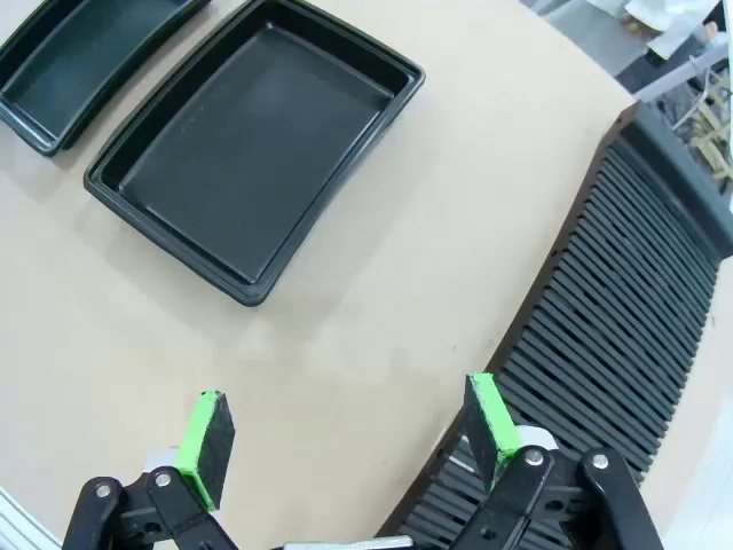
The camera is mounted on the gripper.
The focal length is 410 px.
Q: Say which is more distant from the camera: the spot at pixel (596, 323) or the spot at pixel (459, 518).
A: the spot at pixel (596, 323)
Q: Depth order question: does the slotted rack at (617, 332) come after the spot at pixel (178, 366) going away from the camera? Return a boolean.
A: true
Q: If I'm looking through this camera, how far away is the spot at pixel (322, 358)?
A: 247 millimetres
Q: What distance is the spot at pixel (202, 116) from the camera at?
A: 248 millimetres
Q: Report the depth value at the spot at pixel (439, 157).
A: 279 millimetres
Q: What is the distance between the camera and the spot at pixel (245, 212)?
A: 246 millimetres
